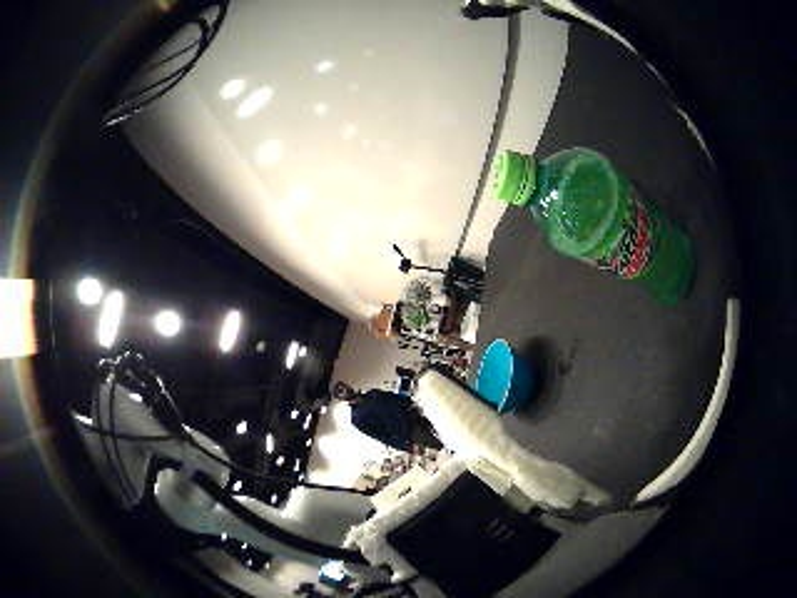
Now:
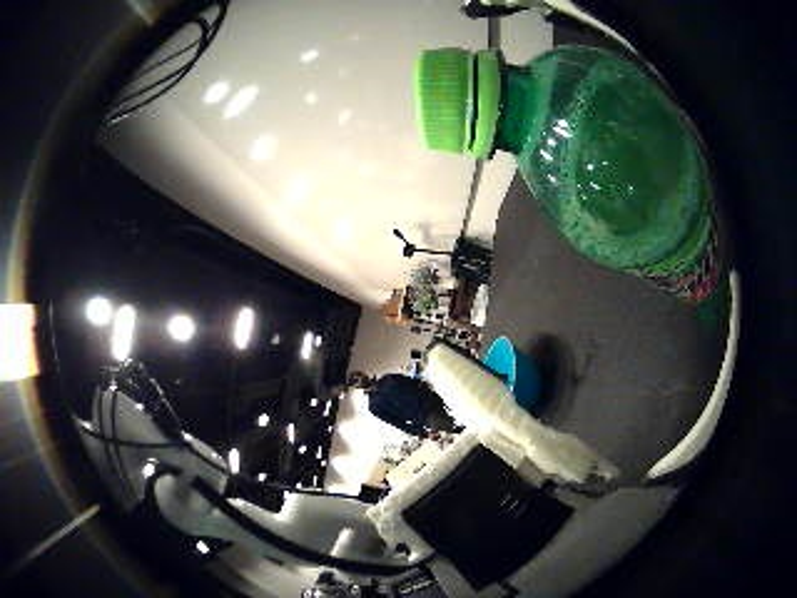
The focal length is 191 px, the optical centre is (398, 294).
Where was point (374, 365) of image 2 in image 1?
[358, 379]
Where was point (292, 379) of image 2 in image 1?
[274, 388]
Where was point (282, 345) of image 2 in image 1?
[267, 351]
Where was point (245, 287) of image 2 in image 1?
[235, 289]
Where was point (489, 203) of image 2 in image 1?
[485, 224]
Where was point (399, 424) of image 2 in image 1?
[382, 438]
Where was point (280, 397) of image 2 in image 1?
[261, 405]
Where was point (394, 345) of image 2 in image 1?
[380, 360]
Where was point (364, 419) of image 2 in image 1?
[345, 435]
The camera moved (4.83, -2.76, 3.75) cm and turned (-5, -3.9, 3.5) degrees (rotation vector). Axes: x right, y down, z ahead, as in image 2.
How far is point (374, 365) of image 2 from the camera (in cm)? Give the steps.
Same point in image 1: (358, 379)
Lens distortion: small
Corrected for the turn = (358, 379) rotated by (5, 3.9, -3.5) degrees = (377, 361)
Parallax in y = 361 - 365 = -4 px, too small to triangulate
Estimated depth ≈ 656.2 cm
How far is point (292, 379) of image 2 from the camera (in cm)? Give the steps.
Same point in image 1: (274, 388)
Lens distortion: too large to triangulate
Estimated depth ≈ 411.0 cm
